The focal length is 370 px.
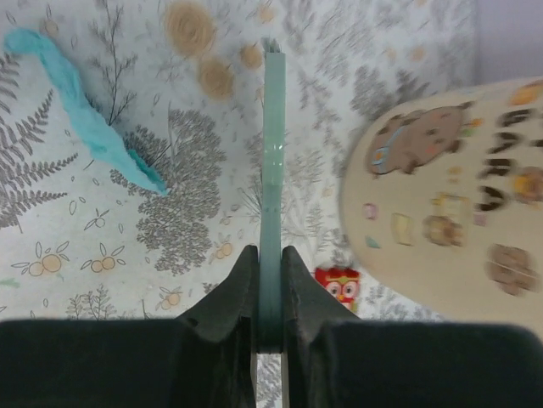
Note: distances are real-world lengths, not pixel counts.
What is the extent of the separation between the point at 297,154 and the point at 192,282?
14.9 centimetres

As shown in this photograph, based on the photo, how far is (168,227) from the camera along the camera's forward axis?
0.959ft

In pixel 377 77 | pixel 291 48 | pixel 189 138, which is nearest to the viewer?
pixel 189 138

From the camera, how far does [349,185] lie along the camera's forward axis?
1.157ft

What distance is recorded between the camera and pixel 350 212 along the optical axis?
352 millimetres

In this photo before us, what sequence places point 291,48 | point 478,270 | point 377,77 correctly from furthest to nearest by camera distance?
point 377,77
point 291,48
point 478,270

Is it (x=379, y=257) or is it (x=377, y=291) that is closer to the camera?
(x=379, y=257)

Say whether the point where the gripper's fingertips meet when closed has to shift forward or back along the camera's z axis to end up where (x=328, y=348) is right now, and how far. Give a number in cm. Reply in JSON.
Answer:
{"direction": "back", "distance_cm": 11.6}

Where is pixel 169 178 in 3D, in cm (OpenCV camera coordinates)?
(-8.0, -2.0, 28.8)

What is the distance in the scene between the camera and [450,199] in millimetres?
253

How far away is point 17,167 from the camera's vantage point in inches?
9.35

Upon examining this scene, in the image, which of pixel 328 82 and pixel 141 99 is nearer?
pixel 141 99

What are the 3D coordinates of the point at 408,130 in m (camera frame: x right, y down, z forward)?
(0.116, -0.062, 0.310)

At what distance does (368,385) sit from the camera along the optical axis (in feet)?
0.101

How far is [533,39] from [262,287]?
47.4cm

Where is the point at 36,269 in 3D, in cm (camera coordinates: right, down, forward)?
(-16.2, 4.5, 25.0)

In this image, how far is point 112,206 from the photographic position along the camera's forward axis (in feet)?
0.884

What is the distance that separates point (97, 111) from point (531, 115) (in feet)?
0.938

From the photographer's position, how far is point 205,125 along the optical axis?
0.975ft

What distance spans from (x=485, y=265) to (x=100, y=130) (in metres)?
0.266

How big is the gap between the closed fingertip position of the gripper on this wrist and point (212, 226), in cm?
16.9

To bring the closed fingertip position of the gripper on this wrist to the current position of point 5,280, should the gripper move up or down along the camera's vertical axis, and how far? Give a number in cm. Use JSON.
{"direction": "down", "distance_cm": 3.1}

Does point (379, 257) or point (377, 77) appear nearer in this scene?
point (379, 257)

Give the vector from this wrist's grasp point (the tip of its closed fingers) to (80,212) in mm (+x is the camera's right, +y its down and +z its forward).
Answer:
(-135, -14, 110)

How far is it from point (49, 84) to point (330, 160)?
24.2 centimetres

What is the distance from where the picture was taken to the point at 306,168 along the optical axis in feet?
1.155

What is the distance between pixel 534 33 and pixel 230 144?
0.369 meters
